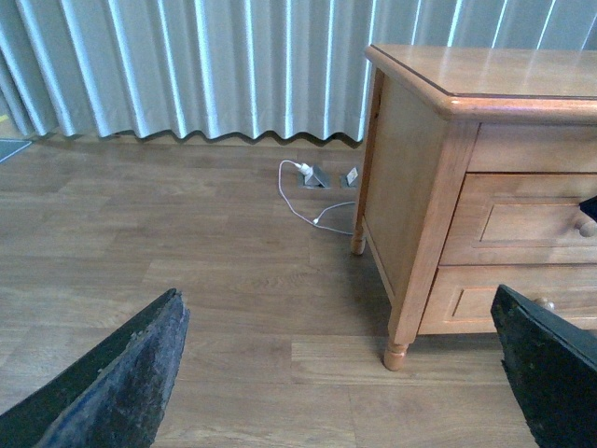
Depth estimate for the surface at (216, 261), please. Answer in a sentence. It's 94.8 centimetres away.
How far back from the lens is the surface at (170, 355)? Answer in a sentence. It's roughly 9.1 centimetres from the lens.
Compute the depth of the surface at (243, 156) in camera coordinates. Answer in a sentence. That's 148.9 centimetres.
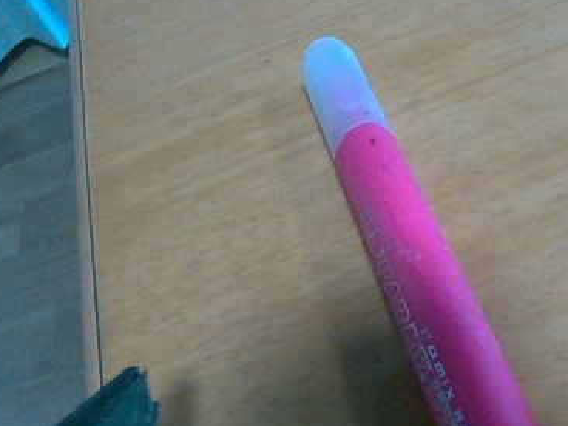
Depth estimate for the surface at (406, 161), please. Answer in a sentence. It's 13.6 centimetres away.
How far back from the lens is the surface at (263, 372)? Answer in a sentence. It's roughly 12.3 centimetres from the lens.
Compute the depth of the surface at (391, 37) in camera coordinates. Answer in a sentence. That's 17.7 centimetres.
